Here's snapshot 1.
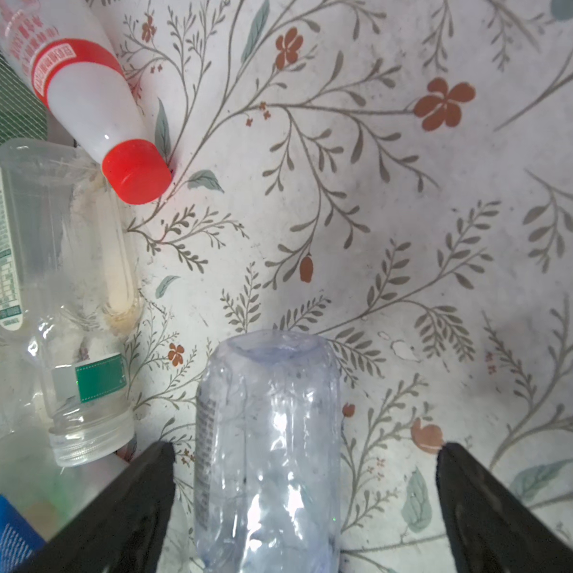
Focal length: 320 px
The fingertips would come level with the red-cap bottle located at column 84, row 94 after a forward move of 0.128 meters.
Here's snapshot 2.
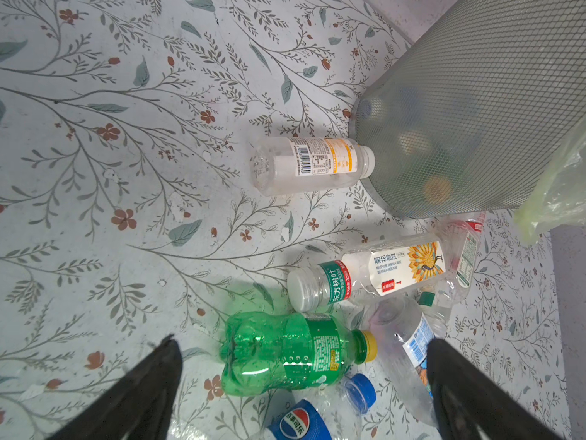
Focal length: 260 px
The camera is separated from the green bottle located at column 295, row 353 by 0.222 meters.
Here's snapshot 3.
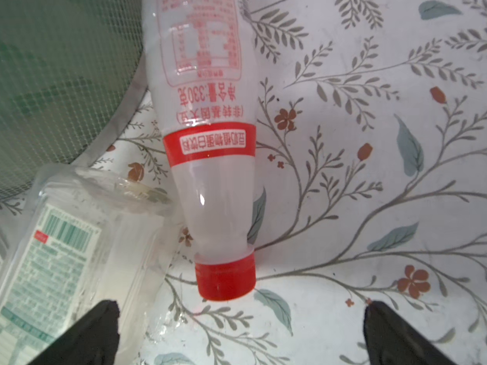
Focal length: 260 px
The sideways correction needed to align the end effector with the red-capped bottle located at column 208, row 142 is 0.014 meters left.
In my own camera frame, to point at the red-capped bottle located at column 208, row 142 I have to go up.
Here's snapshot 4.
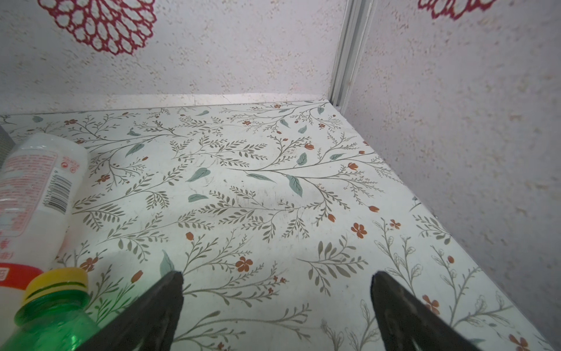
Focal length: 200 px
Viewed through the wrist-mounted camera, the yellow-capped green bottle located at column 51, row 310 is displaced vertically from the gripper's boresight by 0.042 meters down.
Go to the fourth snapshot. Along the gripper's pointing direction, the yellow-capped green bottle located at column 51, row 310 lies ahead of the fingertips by 0.014 meters.
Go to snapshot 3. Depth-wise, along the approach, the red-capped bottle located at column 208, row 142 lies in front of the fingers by 0.044 meters.
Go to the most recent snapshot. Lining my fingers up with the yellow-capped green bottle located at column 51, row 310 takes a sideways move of 0.143 meters left.
